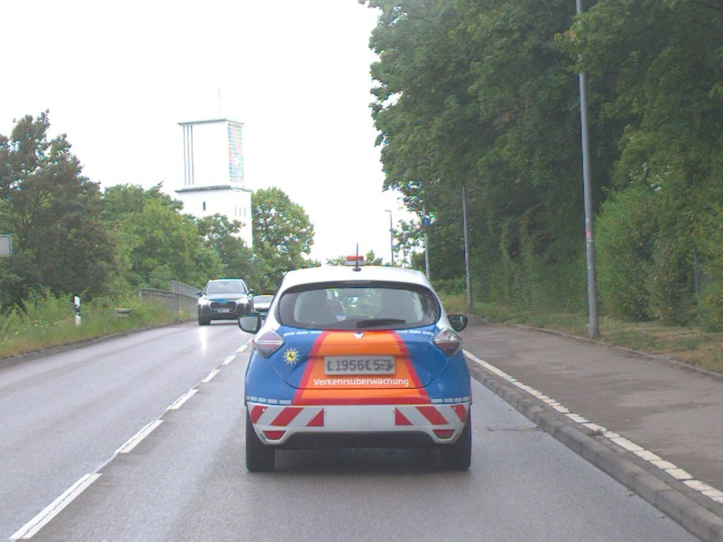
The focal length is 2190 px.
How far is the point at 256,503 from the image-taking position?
1467cm

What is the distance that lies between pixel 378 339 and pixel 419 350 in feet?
0.96

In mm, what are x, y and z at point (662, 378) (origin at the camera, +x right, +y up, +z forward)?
(3597, -1277, 26219)

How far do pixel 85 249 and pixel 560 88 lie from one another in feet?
65.4

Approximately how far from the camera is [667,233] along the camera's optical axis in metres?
42.3

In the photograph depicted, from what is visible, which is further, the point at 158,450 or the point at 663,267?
the point at 663,267

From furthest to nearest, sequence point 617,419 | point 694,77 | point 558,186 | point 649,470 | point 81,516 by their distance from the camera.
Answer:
point 558,186 → point 694,77 → point 617,419 → point 649,470 → point 81,516

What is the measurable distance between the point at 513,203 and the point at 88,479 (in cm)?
5822

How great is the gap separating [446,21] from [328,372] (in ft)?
150

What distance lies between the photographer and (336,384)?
50.9 ft

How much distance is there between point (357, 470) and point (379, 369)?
124 centimetres

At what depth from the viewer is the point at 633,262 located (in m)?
43.8

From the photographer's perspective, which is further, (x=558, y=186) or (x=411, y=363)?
(x=558, y=186)

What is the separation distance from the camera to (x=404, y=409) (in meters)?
15.4

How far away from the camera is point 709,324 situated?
120 ft

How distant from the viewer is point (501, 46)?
181 ft

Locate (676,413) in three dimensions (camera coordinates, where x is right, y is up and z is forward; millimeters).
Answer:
(2955, -1326, 20576)

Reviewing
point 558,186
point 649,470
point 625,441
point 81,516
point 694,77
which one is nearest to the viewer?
point 81,516

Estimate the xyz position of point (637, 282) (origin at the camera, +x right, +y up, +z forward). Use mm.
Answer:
(5467, -222, 43423)

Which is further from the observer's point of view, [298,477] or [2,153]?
[2,153]

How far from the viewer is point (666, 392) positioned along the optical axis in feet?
77.6

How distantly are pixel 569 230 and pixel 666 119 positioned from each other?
2418 cm

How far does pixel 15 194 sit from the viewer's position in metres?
64.2
